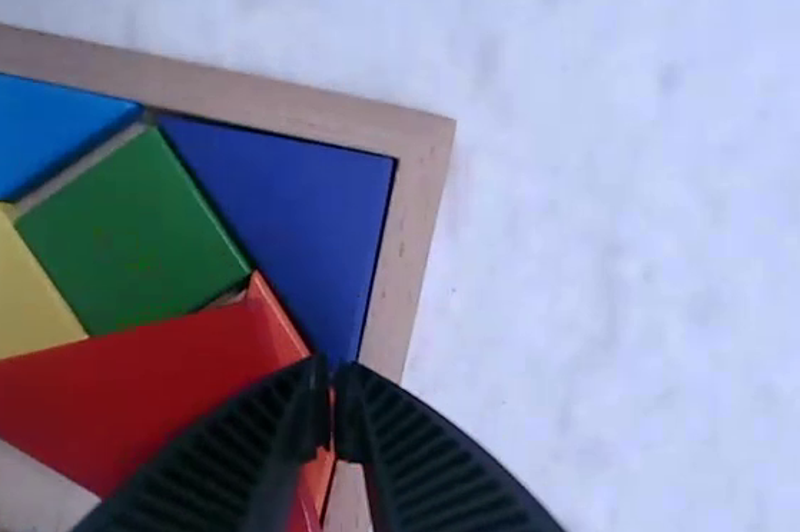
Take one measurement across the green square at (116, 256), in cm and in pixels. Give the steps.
Physical size ≈ 3.5 cm
Edges: (62, 295), (203, 197)
Size in the image = √((203 - 62)² + (295 - 197)²) = 172 px
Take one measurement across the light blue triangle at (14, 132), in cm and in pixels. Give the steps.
Physical size ≈ 2.4 cm
Edges: (0, 199), (26, 79)
Size in the image = √((26 - 0)² + (199 - 79)²) = 123 px
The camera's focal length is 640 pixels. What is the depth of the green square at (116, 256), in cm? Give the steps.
Depth = focal length · physical size / size in the image = 640 · 3.5 / 172 = 13.0 cm
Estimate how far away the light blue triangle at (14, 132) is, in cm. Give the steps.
Depth = focal length · physical size / size in the image = 640 · 2.4 / 123 = 12.5 cm
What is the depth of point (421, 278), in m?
0.130
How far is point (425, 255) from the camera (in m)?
0.130
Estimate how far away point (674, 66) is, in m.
0.137
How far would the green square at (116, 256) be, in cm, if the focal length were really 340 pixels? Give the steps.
Depth = focal length · physical size / size in the image = 340 · 3.5 / 172 = 6.9 cm
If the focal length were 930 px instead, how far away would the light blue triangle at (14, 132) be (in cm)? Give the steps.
Depth = focal length · physical size / size in the image = 930 · 2.4 / 123 = 18.1 cm
